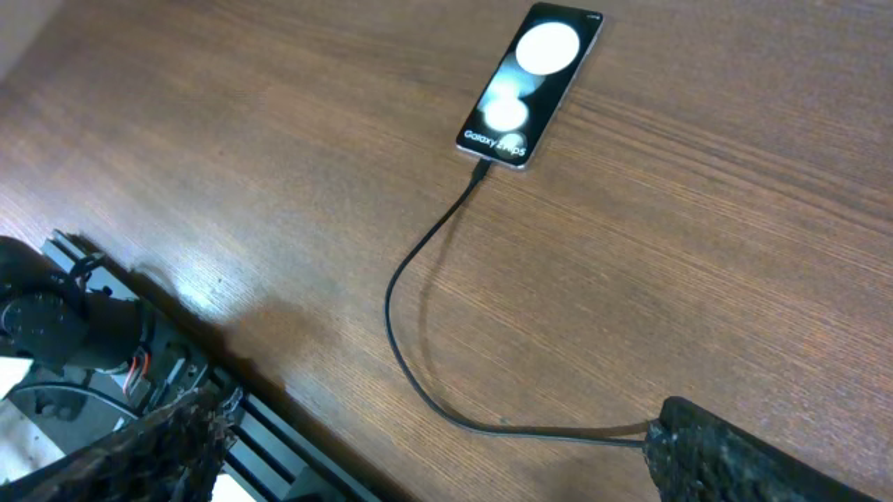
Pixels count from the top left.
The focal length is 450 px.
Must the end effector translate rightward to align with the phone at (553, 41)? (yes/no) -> yes
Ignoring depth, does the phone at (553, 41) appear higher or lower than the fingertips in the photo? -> higher
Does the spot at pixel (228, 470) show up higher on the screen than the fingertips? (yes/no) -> no
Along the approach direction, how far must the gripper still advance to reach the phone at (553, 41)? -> ~38.8cm
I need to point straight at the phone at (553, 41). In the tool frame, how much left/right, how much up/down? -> 10.0cm right, 7.3cm up
